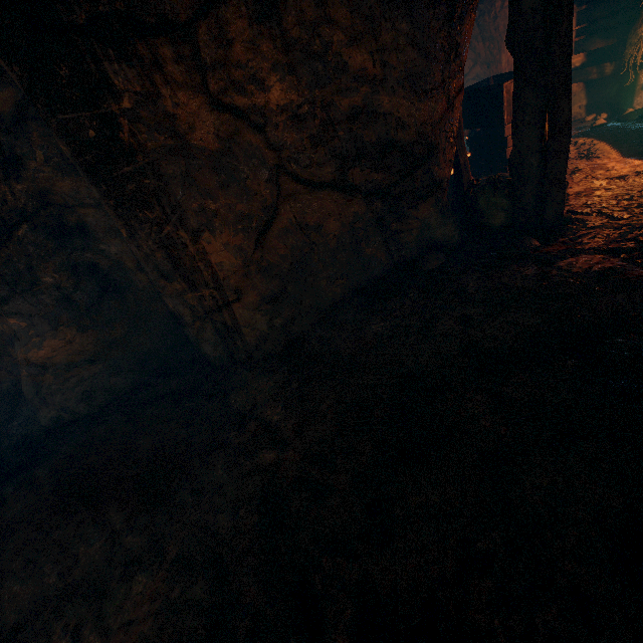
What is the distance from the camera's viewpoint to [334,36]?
306cm

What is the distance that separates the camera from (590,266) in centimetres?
338

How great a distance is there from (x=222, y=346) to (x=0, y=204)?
3061mm

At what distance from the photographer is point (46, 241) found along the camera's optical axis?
4289 millimetres

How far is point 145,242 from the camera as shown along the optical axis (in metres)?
3.44

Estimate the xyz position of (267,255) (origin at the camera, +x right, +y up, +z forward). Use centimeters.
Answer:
(-63, 77, 376)

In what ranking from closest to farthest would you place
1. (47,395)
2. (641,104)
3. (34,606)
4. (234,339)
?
(34,606) < (234,339) < (47,395) < (641,104)

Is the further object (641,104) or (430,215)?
(641,104)

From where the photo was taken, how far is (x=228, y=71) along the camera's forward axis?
116 inches

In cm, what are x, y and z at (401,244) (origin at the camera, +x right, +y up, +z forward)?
(121, 117, 488)

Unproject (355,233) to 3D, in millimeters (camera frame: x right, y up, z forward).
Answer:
(449, 1173, 4289)

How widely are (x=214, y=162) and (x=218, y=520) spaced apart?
3.23m

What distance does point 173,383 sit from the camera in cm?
443

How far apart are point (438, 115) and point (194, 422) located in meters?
4.44

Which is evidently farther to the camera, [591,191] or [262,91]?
[591,191]

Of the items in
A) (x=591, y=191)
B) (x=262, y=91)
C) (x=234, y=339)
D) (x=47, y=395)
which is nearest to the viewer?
(x=262, y=91)

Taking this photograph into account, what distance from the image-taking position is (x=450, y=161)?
4.22m

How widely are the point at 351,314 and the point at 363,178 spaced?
5.57 ft

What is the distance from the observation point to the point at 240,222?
3.56 metres

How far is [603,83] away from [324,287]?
328 inches

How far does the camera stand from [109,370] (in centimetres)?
469

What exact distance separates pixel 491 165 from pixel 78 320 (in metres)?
8.14
